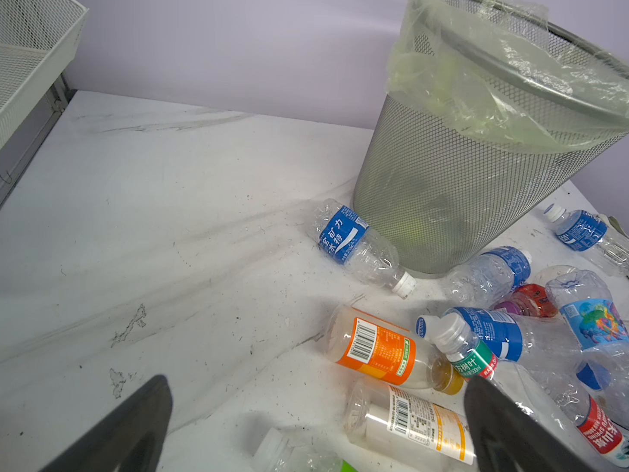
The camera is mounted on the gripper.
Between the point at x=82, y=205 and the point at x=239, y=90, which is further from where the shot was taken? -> point at x=239, y=90
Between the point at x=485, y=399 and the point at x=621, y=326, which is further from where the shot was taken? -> point at x=621, y=326
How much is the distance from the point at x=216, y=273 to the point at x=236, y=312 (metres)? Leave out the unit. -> 0.057
